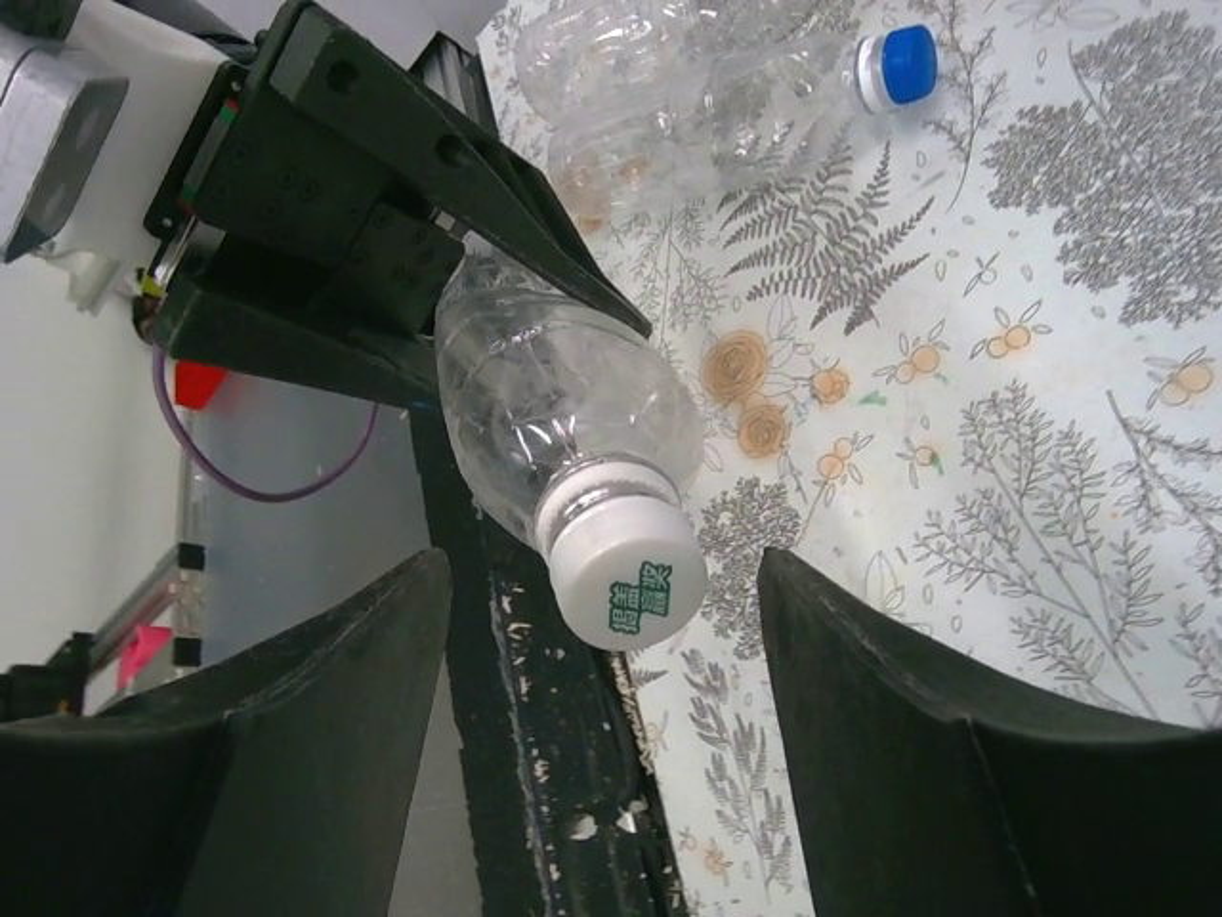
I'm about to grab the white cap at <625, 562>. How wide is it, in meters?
About 0.028 meters
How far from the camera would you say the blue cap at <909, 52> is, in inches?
About 12.4 inches
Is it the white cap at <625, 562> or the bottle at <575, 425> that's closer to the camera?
The white cap
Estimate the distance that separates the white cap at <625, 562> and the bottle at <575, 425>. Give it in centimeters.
About 3.9 centimeters
